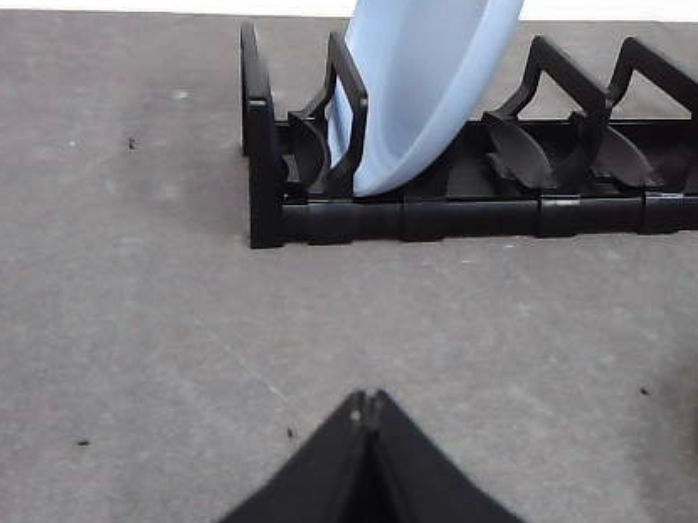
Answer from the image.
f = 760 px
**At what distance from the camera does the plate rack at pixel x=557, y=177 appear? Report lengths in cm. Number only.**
41.0

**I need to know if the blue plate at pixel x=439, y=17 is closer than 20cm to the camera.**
Nope.

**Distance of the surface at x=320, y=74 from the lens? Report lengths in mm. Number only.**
584

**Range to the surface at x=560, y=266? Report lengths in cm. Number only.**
38.5

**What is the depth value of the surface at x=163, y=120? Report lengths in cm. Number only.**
49.7

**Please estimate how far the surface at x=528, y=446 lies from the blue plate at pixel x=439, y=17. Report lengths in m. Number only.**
0.240

